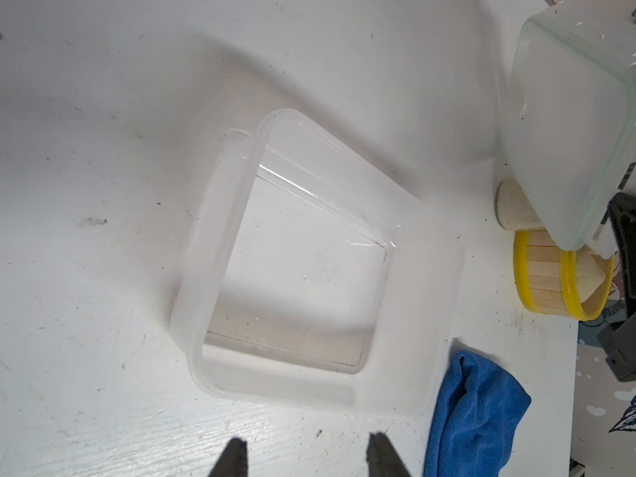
What's the sideways correction so the jaws line up with the translucent round-cornered plastic tub at [324, 266]?
right 1.8 centimetres
Is the blue cloth at [481, 404] on the gripper's right or left side?
right
how far till the fingertips are even with the translucent round-cornered plastic tub at [324, 266]
approximately 17.8 centimetres
